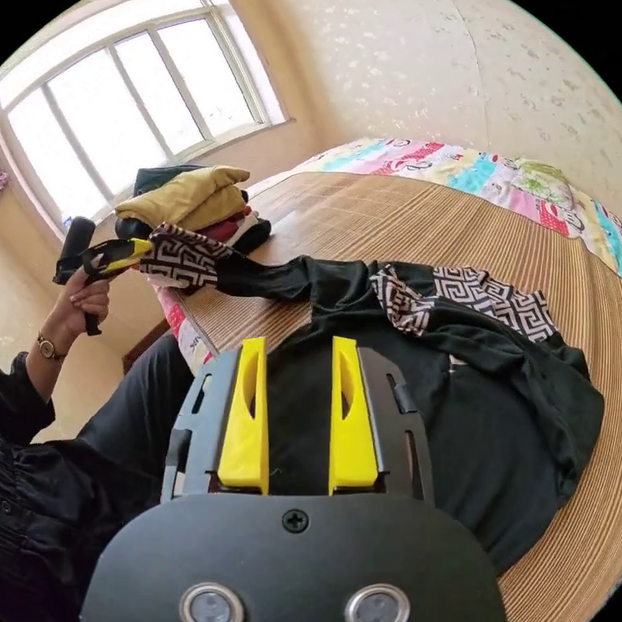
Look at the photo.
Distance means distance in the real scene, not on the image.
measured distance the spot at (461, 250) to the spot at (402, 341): 28.2 cm
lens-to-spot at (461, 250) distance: 41.5 cm
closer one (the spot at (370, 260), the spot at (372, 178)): the spot at (370, 260)
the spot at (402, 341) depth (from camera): 29.0 cm
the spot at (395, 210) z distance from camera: 57.0 cm
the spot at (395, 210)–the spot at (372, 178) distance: 29.8 cm
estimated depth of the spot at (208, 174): 49.7 cm
